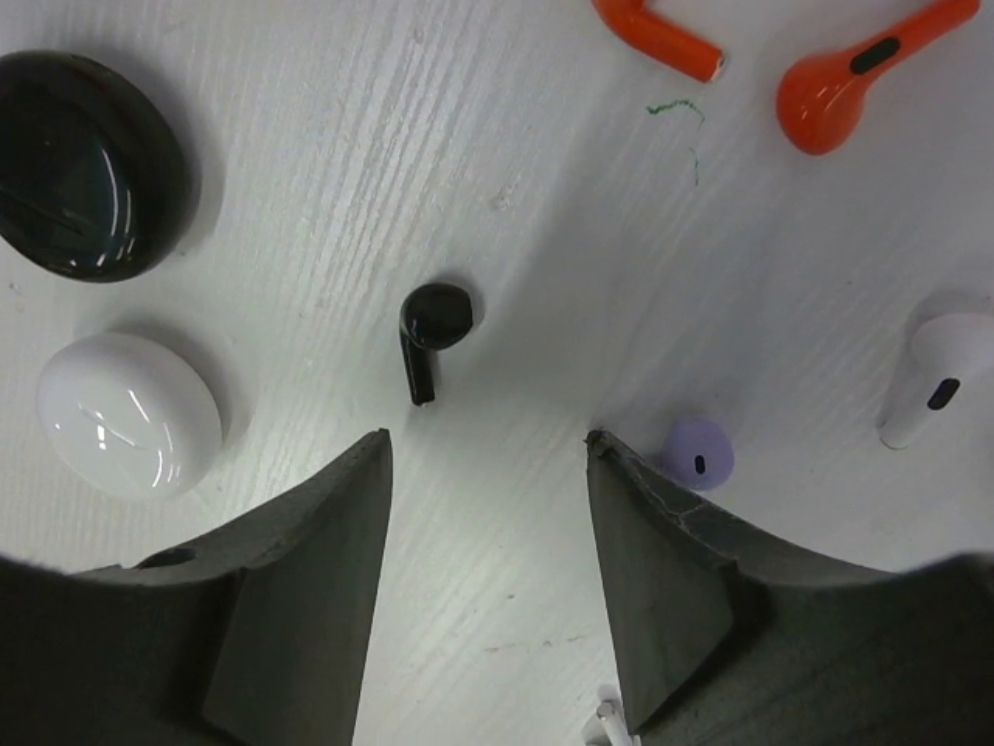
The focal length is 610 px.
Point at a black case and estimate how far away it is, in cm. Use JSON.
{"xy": [93, 163], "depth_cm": 12.5}
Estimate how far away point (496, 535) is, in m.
0.17
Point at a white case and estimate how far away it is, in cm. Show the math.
Pixel: (129, 415)
Endpoints: (38, 415), (219, 415)
Apparent size = 219 − 38 = 181 px
Physical size ≈ 4.6 cm
Depth = focal length × physical size / apparent size = 610 × 4.6 / 181 = 15.5 cm
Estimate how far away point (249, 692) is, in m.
0.07
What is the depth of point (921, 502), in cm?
14.1
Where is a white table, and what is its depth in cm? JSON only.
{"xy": [513, 140], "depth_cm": 12.4}
